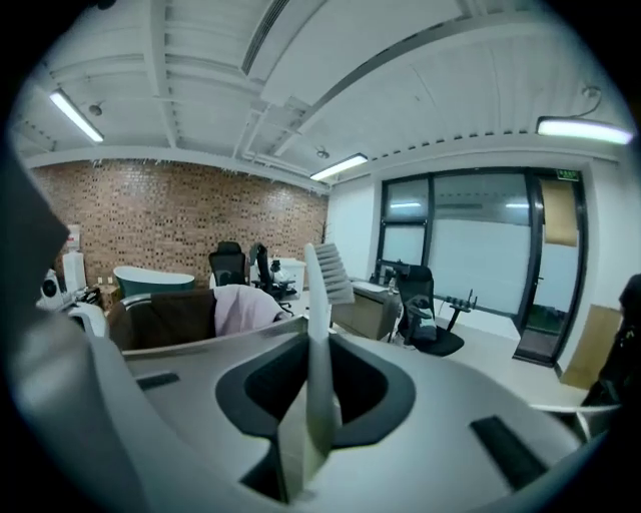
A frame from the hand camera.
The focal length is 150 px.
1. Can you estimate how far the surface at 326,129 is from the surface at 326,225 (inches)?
87 in
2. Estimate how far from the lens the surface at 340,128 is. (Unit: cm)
182 cm
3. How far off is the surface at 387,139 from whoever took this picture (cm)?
190 cm
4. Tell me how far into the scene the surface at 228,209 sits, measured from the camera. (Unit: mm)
2682 mm
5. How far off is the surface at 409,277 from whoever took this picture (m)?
1.49 m
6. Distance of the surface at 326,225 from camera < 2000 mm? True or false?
False
